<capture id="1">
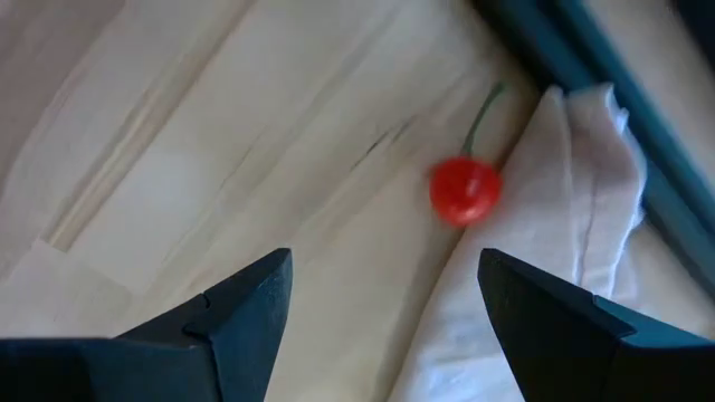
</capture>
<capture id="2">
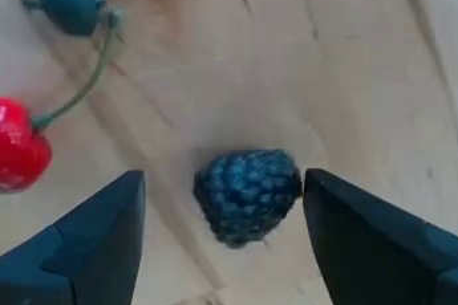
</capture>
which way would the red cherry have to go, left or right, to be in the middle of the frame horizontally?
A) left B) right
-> B) right
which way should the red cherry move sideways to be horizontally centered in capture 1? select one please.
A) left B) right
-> A) left
